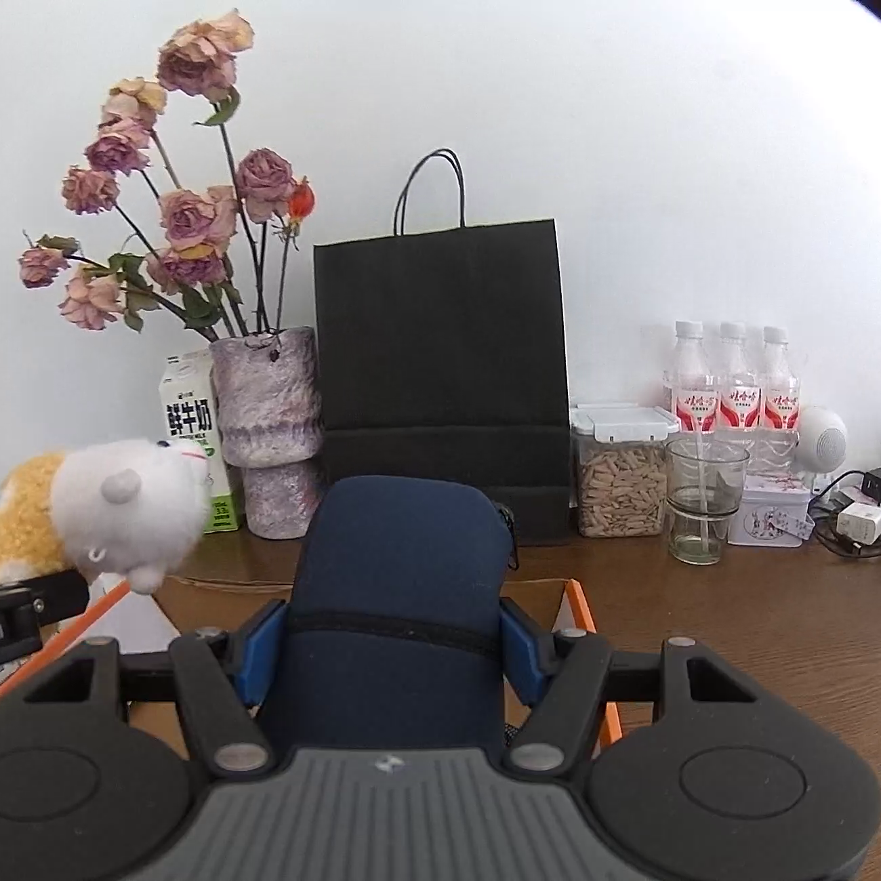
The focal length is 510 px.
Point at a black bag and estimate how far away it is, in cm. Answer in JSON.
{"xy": [442, 366], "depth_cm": 49.2}
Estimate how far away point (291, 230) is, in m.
0.374
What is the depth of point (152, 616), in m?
0.365
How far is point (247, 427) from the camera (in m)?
0.543
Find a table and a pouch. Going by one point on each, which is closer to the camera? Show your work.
Table: at (764, 631), depth ≈ 31.1 cm
Pouch: at (398, 590), depth ≈ 11.6 cm
Compare the depths: 11.6 < 31.1
Closer to the camera: pouch
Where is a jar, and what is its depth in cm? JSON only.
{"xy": [621, 475], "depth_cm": 48.0}
